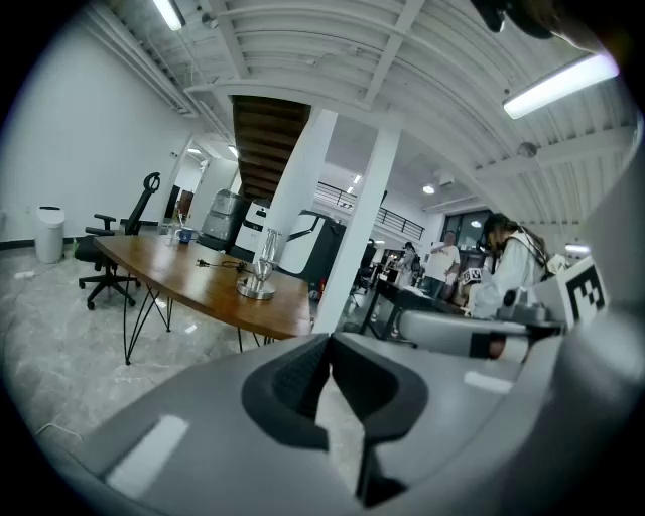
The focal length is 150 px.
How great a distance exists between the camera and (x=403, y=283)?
3.222 metres

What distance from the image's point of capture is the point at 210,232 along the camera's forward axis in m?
2.210

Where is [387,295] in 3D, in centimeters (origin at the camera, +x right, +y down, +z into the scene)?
(57.7, 36.7, 134.2)

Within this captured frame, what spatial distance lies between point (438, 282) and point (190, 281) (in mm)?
3058

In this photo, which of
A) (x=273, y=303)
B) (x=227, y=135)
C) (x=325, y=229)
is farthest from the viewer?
(x=227, y=135)

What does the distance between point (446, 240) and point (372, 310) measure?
2033mm

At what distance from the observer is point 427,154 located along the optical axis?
1.539 meters

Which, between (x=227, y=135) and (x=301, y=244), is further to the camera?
(x=227, y=135)

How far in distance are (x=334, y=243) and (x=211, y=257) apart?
4.327ft

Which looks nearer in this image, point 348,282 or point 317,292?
point 348,282

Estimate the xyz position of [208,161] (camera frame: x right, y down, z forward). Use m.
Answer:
(-3.070, -2.483, 2.984)

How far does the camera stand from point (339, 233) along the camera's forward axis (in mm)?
1787

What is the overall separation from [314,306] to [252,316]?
4.687 ft

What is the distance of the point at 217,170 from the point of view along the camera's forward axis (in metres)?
3.020

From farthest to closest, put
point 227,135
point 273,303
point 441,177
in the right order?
point 441,177, point 227,135, point 273,303

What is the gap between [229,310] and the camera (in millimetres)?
360

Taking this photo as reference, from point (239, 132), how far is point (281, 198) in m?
1.828

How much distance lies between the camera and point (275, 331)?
36.4 centimetres

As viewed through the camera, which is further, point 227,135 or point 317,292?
point 227,135

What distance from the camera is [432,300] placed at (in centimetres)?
122.6

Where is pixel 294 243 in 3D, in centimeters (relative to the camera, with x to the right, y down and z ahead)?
(-37.6, -16.2, 180.9)

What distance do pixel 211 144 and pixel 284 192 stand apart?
328.4 centimetres

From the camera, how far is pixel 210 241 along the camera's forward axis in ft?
7.124
